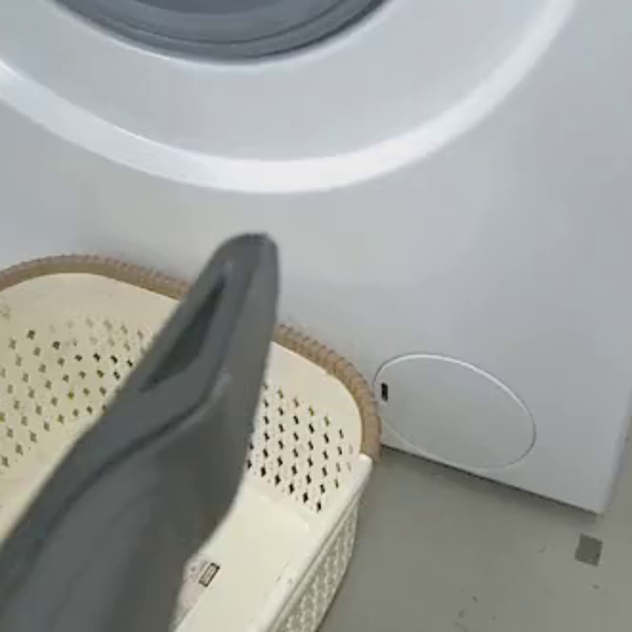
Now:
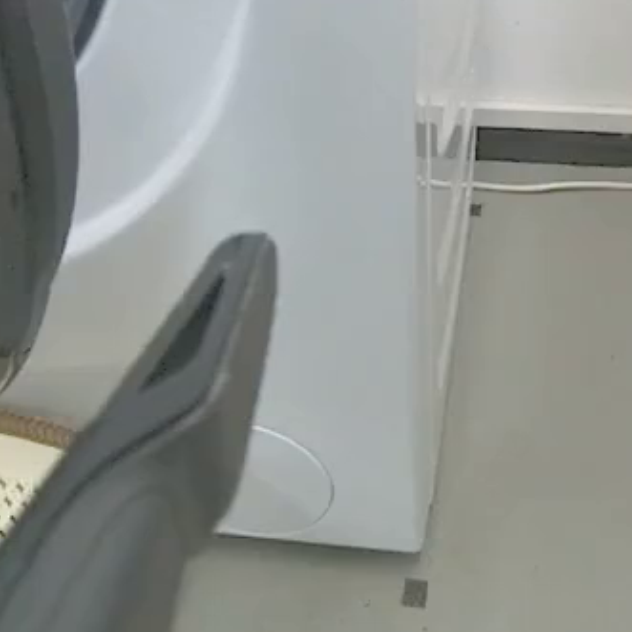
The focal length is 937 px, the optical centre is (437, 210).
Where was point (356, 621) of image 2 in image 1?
[531, 564]
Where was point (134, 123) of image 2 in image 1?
[431, 69]
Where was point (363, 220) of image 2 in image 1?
out of view
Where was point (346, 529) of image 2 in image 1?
[536, 477]
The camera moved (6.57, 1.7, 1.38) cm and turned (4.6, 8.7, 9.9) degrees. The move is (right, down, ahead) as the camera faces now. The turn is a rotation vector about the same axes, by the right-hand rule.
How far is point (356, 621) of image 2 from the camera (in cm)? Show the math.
In image 1: (531, 564)
Lens distortion: small
Without the rotation = (531, 564) rotated by (-4.6, -8.7, -9.9) degrees = (457, 639)
Disparity in x = 457 − 356 = 101 px
Pixels from centre = 457 − 437 = 20 px
Depth = (focal length × move right − pixels from centre × move ahead) ÷ disparity = (937 × 6.57 − 20 × 1.38) ÷ 101 = (6156.09 − 27.6) ÷ 101 = 6128.49 ÷ 101 = 60.7 cm
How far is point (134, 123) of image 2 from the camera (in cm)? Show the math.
In image 1: (431, 69)
Lens distortion: small
Without the rotation = (431, 69) rotated by (-4.6, -8.7, -9.9) degrees = (271, 159)
Disparity in x = 271 − 134 = 137 px
Pixels from centre = 271 − 437 = -166 px
Depth = (focal length × move right − pixels from centre × move ahead) ÷ disparity = (937 × 6.57 − (-166) × 1.38) ÷ 137 = (6156.09 − (-229.08)) ÷ 137 = 6385.17 ÷ 137 = 46.6 cm
